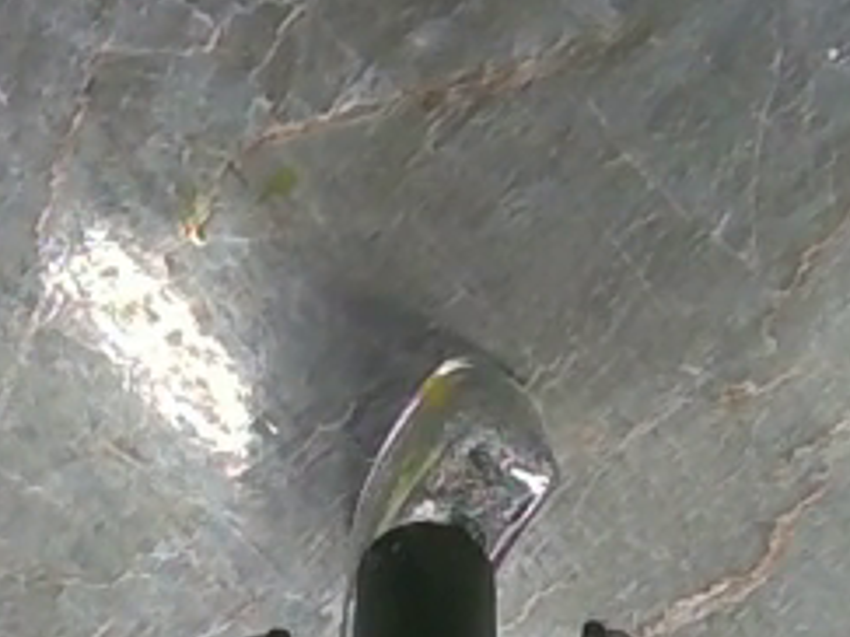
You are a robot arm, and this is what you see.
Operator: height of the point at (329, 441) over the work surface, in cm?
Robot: 0.0 cm
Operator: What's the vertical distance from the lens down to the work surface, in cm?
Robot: 17.7 cm
